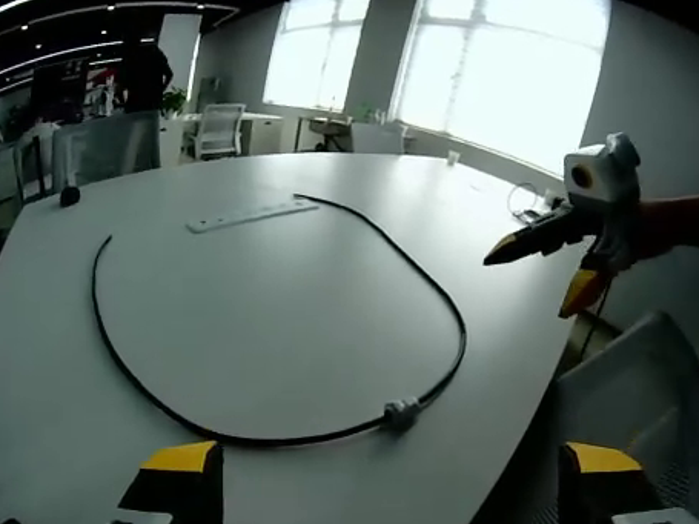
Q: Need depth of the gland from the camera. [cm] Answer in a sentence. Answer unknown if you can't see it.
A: Looking through the camera, the gland is about 25.3 cm away.
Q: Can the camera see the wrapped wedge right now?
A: No
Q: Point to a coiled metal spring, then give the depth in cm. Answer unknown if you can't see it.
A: unknown
